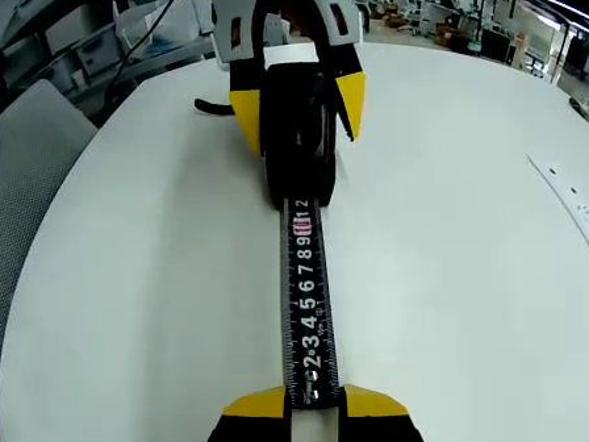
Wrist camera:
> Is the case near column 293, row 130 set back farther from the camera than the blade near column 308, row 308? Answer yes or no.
yes
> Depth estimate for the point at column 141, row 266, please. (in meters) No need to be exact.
Maybe 0.17 m.
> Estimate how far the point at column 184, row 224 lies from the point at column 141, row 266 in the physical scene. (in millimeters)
Best guess: 44 mm.
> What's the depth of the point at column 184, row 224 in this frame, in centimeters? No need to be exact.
The point at column 184, row 224 sits about 19 cm away.
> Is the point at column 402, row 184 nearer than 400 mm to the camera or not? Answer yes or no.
yes
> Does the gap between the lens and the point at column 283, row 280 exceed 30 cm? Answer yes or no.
no
